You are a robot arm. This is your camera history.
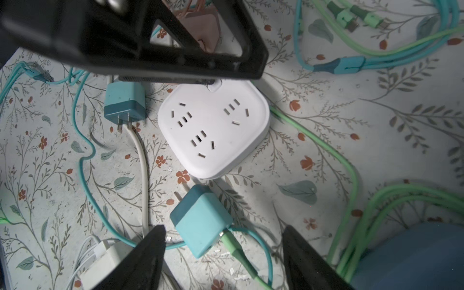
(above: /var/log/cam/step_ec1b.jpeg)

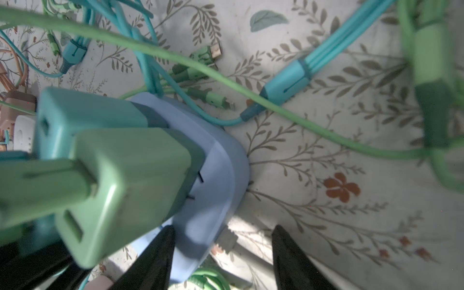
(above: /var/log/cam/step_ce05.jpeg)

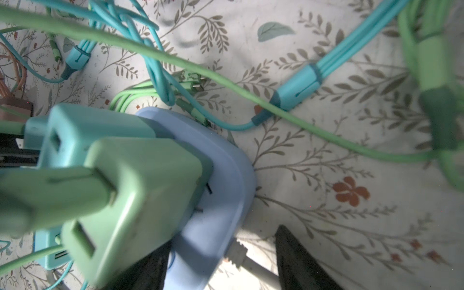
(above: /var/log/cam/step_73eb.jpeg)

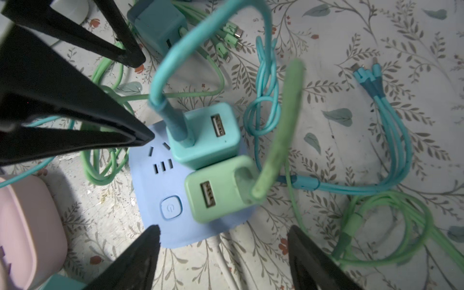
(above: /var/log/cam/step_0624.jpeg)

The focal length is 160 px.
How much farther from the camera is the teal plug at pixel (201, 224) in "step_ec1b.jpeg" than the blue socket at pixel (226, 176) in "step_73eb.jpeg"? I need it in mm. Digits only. 57
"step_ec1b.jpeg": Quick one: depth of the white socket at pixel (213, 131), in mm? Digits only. 152
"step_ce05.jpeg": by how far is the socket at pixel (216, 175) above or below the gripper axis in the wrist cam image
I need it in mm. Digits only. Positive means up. +35
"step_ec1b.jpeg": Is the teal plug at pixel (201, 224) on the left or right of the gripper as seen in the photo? left
